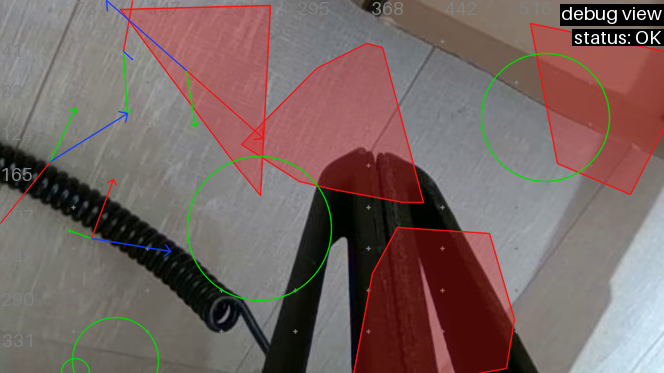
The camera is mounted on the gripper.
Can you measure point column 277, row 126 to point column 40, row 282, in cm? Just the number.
17.2
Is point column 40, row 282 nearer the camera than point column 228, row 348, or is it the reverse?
point column 40, row 282
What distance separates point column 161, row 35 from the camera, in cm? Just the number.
39.9
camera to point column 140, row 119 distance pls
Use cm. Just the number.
41.9
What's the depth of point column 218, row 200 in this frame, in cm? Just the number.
46.3
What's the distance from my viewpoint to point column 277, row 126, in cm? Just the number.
45.1
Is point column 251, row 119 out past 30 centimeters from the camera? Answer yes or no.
Yes.
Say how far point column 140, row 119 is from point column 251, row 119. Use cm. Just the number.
6.4
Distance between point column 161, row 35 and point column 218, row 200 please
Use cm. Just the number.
11.1
